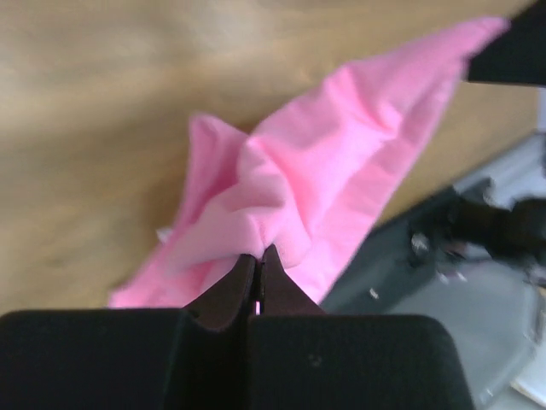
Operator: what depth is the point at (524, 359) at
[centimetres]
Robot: 81.6 cm.
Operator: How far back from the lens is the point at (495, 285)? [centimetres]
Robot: 63.0 cm.
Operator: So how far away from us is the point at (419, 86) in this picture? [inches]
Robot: 6.2 in.
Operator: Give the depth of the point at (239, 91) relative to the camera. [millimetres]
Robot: 277 mm.
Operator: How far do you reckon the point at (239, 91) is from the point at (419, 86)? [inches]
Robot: 6.3 in.
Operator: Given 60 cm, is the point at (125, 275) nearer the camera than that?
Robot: Yes.
